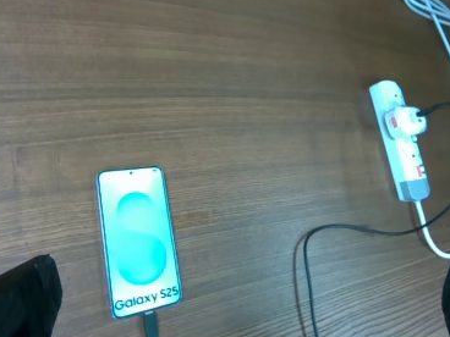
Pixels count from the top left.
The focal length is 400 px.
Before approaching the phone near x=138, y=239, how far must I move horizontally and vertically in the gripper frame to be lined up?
Left by 12.2 cm and down by 20.0 cm.
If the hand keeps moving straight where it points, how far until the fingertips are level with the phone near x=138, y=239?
24.6 cm.
